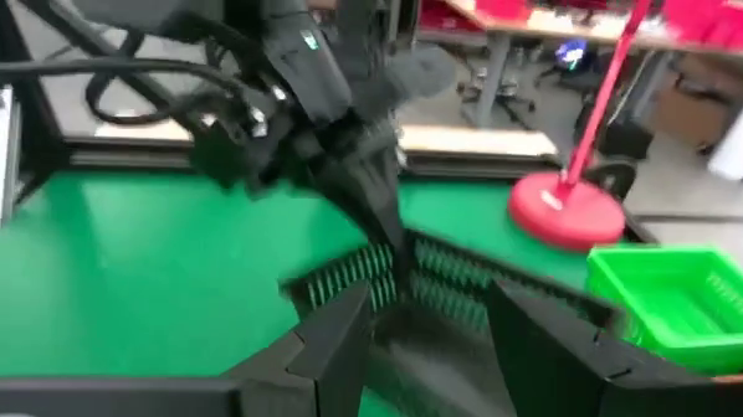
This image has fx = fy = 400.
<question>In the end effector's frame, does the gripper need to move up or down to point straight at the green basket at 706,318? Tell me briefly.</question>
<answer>It's down in the gripper's frame.</answer>
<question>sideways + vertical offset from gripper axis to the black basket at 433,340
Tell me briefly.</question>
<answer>You'd move 0.019m right and 0.110m down.</answer>
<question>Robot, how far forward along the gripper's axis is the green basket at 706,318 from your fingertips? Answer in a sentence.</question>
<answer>Along where the gripper points, the separation between its tips and the green basket at 706,318 is 0.246m.</answer>
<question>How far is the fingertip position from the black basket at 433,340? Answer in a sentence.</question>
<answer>Right now, the black basket at 433,340 is 0.170m from the gripper tips.</answer>
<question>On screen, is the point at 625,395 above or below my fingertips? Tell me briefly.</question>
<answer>The point at 625,395 appears below the fingertips in the picture.</answer>
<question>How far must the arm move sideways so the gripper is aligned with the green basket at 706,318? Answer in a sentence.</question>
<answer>Centering the tool tip on the green basket at 706,318 calls for a sideways translation of 0.308m right.</answer>
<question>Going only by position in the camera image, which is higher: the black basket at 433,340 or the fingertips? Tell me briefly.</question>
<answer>In the camera image, the fingertips appear higher than the black basket at 433,340.</answer>
